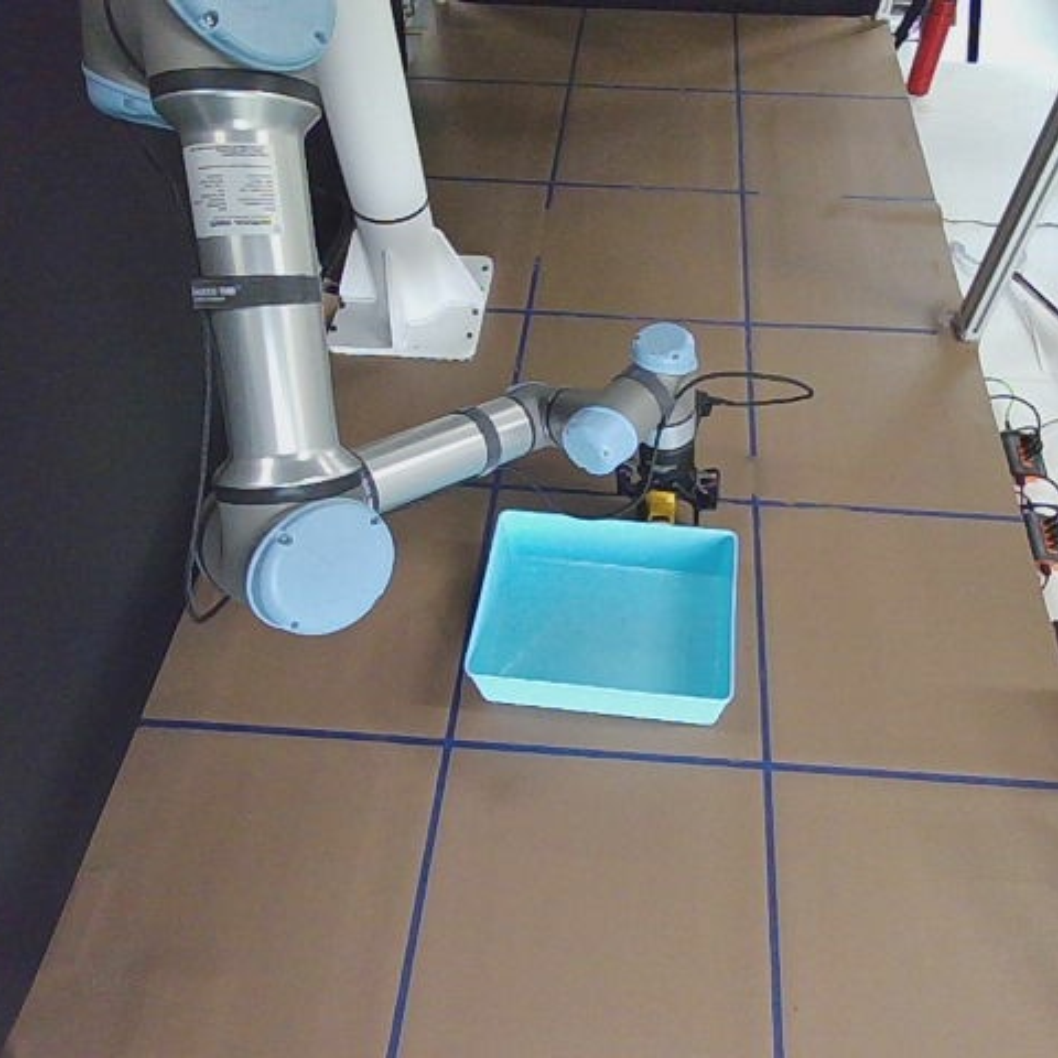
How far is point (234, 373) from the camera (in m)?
0.619
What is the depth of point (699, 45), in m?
2.064
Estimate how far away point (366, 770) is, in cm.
100.4
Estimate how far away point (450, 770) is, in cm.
100.4
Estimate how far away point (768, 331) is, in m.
1.456
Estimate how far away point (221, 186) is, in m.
0.581
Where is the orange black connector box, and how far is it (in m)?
(1023, 450), 1.380 m
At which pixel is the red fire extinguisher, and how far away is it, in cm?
(933, 31), 201.3 cm
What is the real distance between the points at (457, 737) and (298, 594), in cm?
45.4
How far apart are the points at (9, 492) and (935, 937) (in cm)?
113.2
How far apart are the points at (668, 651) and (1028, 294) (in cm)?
114.8
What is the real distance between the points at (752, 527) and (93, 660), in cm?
93.3
